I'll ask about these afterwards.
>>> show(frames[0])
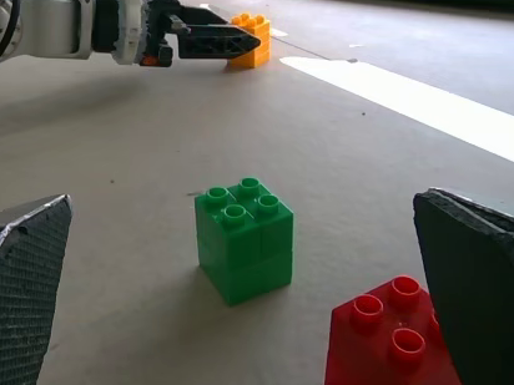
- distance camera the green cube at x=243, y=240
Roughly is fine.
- 0.19 meters
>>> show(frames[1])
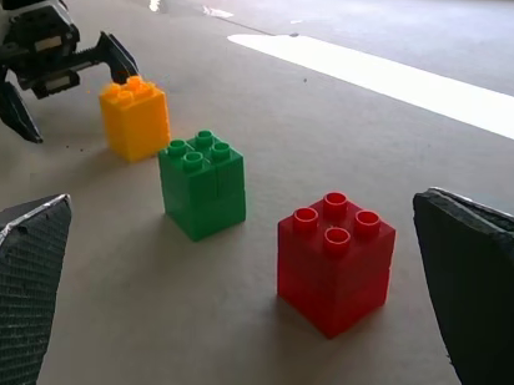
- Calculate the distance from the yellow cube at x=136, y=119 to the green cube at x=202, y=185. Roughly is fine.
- 0.09 meters
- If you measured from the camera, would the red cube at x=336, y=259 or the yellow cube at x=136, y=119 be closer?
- the red cube
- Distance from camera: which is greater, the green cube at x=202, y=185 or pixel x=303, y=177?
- pixel x=303, y=177
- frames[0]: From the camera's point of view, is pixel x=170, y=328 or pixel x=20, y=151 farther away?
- pixel x=20, y=151
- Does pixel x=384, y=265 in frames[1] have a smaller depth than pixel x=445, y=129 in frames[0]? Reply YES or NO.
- YES
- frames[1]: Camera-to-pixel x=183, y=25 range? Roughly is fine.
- 0.53 meters
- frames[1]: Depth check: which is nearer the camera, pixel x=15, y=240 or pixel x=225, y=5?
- pixel x=15, y=240
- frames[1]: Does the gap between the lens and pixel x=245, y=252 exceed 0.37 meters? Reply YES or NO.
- NO
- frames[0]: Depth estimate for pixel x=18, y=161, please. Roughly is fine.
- 0.31 meters
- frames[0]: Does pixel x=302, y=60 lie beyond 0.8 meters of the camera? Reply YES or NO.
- NO
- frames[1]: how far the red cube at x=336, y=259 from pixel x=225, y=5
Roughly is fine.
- 0.50 meters
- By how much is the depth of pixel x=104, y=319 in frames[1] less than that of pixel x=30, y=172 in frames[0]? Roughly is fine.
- 0.10 meters
